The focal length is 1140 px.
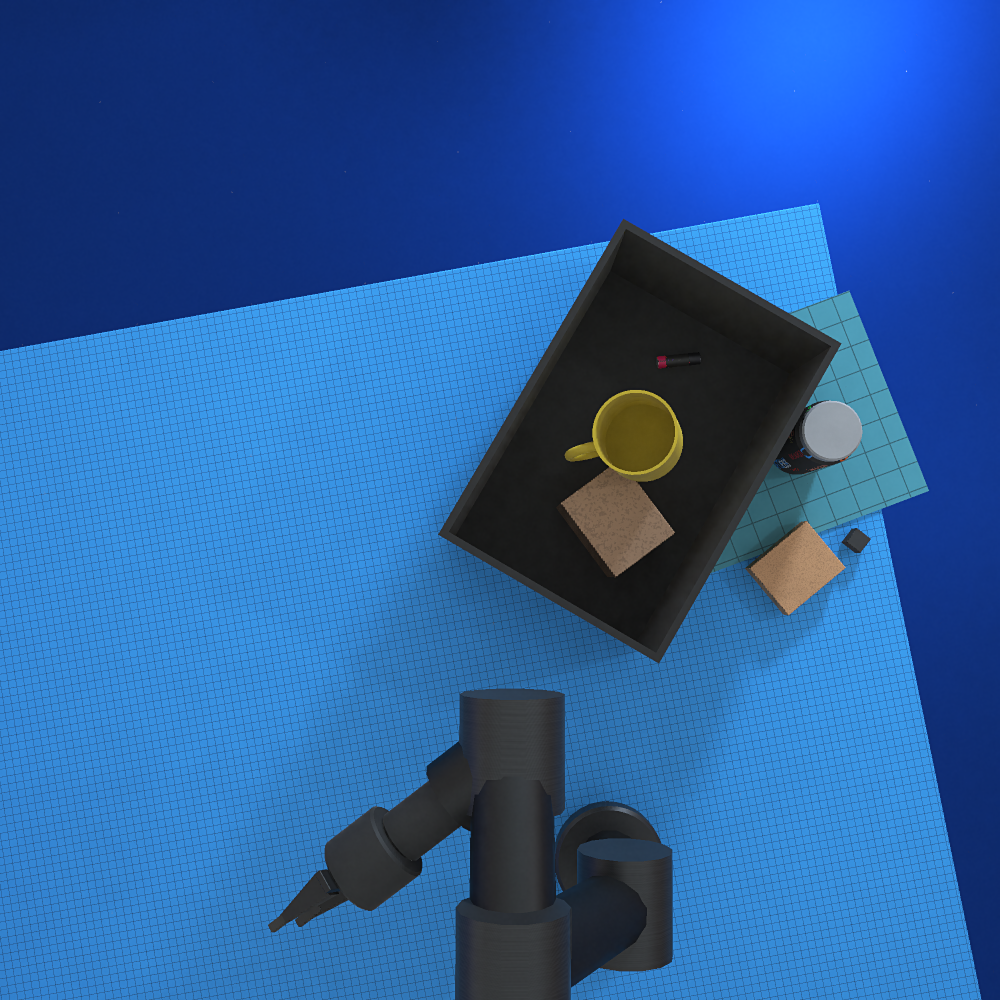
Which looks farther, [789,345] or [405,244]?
[405,244]

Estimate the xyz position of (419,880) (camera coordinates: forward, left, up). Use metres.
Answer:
(1.314, 0.093, -0.438)

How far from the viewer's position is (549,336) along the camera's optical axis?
1.35m

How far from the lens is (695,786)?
1.32 meters

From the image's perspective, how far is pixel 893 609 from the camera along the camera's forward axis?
1.33 metres

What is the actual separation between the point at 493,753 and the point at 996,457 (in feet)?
4.38

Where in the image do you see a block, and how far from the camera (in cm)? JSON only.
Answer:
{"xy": [856, 540], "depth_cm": 131.8}

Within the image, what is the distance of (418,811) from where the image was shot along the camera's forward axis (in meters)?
1.01

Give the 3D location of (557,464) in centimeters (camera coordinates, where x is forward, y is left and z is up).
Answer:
(133.8, -6.7, 4.2)

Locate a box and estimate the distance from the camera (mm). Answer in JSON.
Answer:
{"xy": [795, 568], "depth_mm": 1308}

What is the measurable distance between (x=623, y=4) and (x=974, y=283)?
78.4 centimetres

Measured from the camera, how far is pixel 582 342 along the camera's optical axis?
1347mm

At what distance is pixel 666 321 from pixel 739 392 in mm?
120

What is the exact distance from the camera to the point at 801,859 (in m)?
1.32

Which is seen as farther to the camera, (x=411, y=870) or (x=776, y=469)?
(x=776, y=469)

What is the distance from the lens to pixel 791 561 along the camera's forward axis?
1.31m

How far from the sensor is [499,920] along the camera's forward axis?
0.90 m

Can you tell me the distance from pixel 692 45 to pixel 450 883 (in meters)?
1.47
